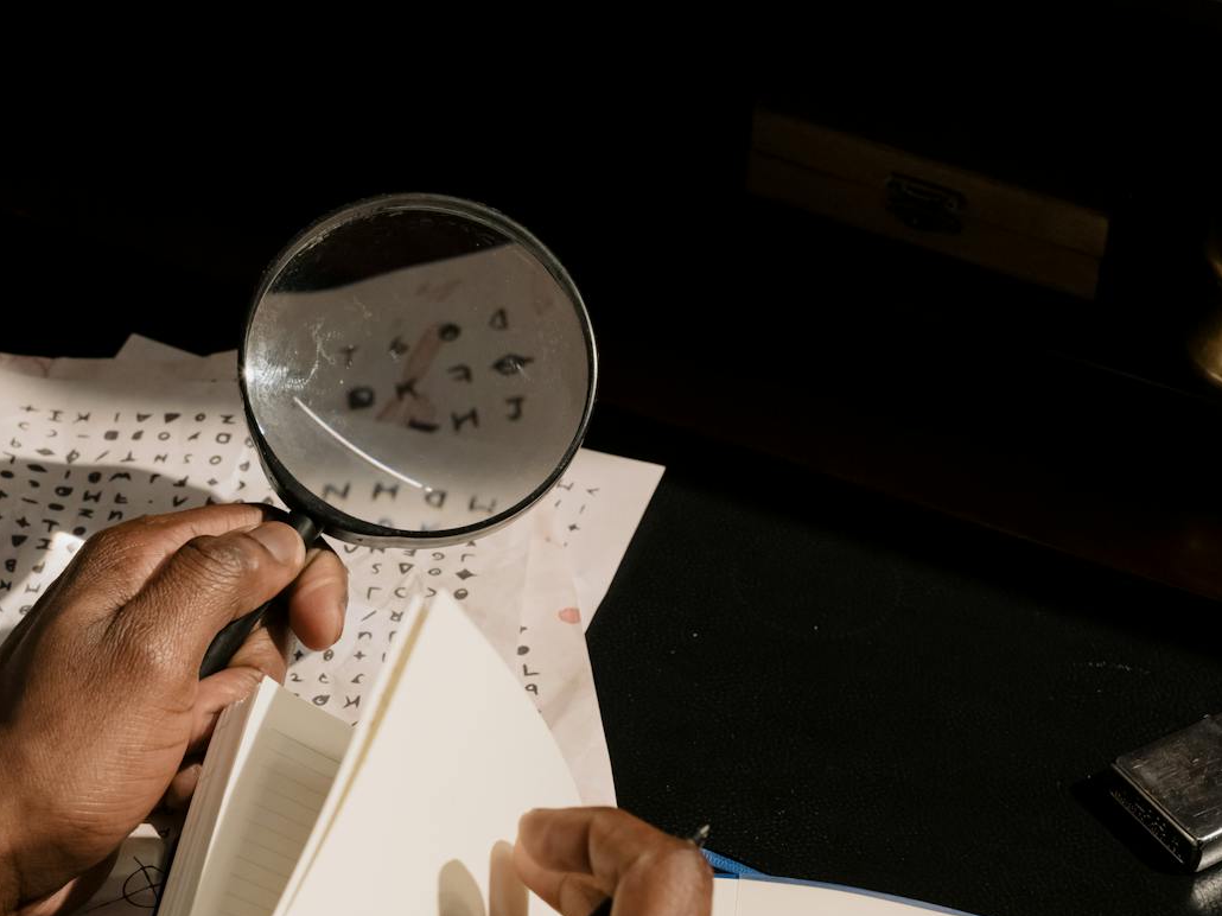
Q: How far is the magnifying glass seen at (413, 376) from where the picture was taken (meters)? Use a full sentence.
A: The magnifying glass seen at (413, 376) is at a depth of 0.962 m.
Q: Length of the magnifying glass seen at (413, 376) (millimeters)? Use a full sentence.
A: Lengthwise, the magnifying glass seen at (413, 376) comes in at around 187 mm.
